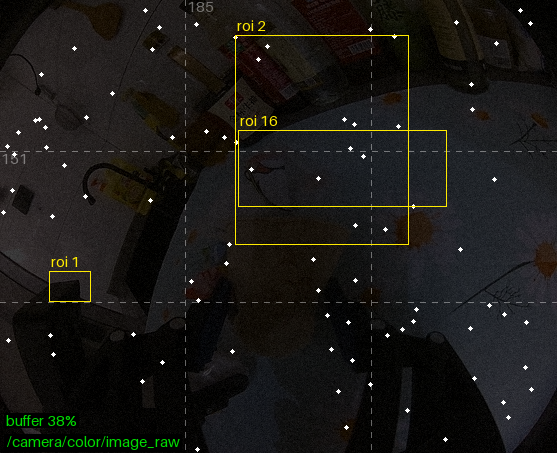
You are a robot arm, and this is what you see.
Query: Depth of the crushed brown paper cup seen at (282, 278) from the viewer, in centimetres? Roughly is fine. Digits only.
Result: 11
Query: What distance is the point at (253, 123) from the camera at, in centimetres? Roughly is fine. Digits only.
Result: 29
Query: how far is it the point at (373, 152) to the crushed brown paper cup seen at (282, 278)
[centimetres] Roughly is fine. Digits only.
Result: 14
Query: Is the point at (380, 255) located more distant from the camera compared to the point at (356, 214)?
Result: No.
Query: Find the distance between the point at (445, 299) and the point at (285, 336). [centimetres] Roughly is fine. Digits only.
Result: 9
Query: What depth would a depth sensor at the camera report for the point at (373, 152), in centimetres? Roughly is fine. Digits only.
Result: 17
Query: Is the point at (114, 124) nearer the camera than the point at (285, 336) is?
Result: No.
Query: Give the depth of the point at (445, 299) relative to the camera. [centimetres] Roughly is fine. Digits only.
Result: 9
